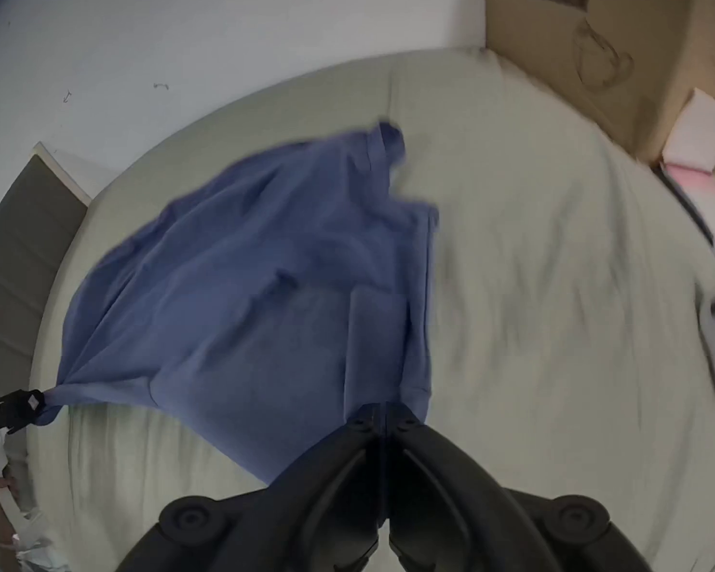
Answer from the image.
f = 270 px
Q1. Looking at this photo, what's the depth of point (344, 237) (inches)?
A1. 8.9 inches

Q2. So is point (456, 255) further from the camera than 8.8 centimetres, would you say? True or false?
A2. true

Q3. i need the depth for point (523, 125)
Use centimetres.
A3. 28.9 centimetres

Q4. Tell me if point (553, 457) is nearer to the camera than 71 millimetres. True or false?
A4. false

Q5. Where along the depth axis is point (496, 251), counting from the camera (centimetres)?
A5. 20.5 centimetres

